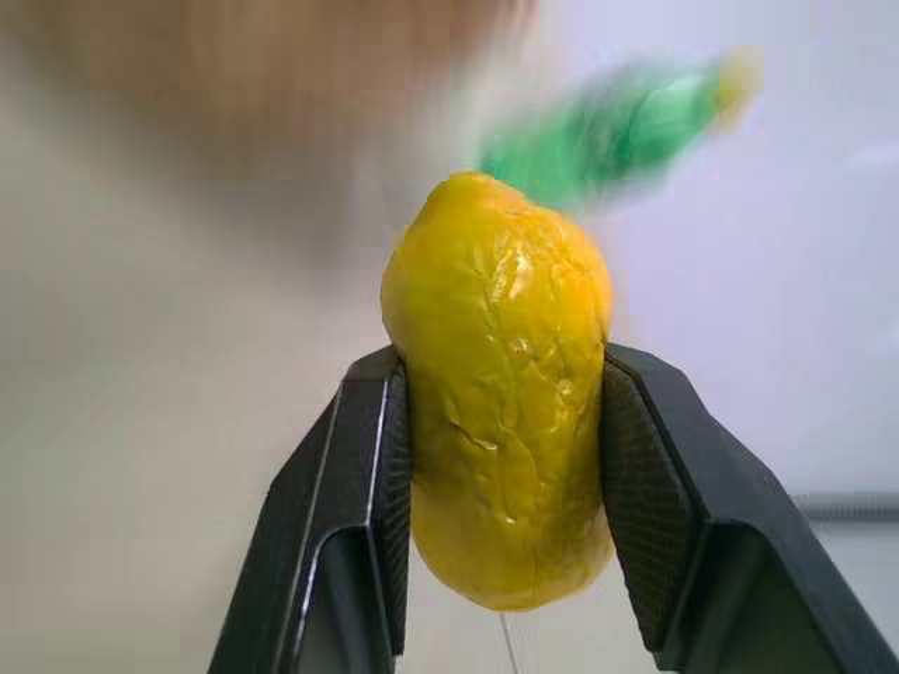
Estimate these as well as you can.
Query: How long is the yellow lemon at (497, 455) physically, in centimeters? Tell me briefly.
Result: The physical length of the yellow lemon at (497, 455) comes to roughly 6.9cm.
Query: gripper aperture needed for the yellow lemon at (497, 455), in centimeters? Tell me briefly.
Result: Width-wise, the yellow lemon at (497, 455) comes in at 2.8cm.
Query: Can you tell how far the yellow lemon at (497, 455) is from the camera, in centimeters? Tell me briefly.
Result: The distance between the lens and the yellow lemon at (497, 455) is 7.7cm.
